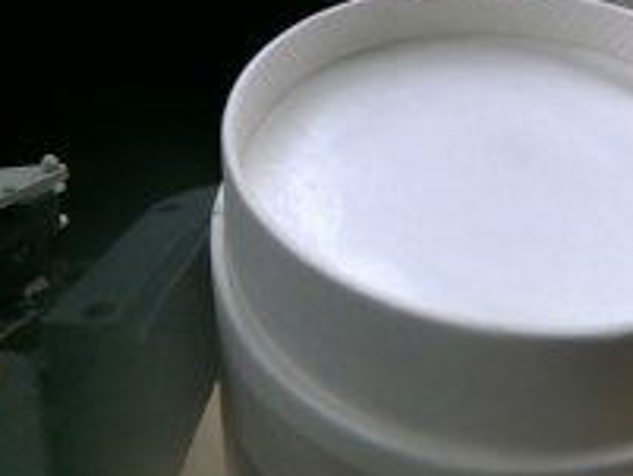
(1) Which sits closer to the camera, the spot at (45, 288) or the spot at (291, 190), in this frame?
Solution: It's the spot at (291, 190).
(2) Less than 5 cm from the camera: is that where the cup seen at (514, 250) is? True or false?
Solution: false
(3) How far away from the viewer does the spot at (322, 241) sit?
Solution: The camera is 7.2 cm from the spot at (322, 241).
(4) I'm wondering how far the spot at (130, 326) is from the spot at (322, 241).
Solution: 2.1 cm
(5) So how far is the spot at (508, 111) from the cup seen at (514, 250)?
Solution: Roughly 2.3 cm in a straight line.
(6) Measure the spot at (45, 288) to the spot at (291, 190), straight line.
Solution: roughly 25.2 cm
